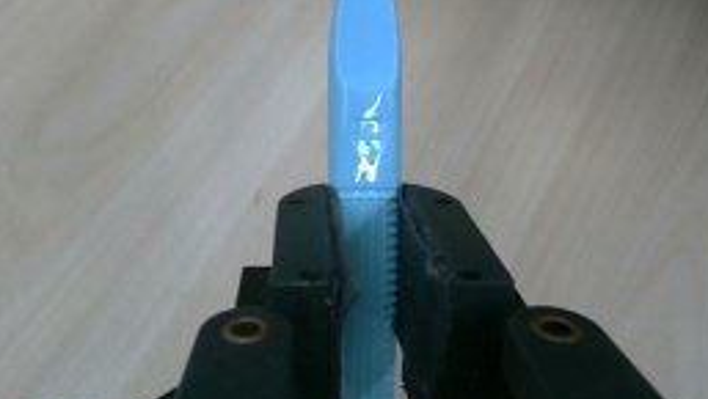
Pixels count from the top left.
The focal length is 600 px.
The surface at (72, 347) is 0.0 centimetres above the table.
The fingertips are 7.3 centimetres off the table.
